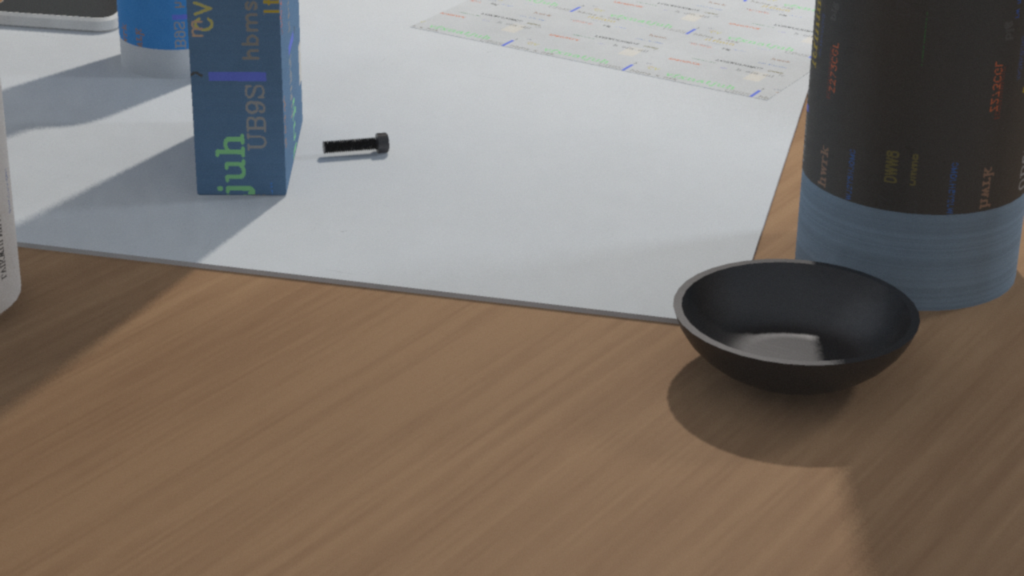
dist the bolt located at (358, 144) to the bowl located at (795, 324): 24.6 cm
the bolt located at (358, 144) z-depth: 90.3 cm
farther of the spot at (558, 375) and the spot at (742, 60): the spot at (742, 60)
viewer distance to the bowl located at (795, 324): 74.8 cm
front-most of the spot at (201, 61), the spot at (77, 17): the spot at (201, 61)
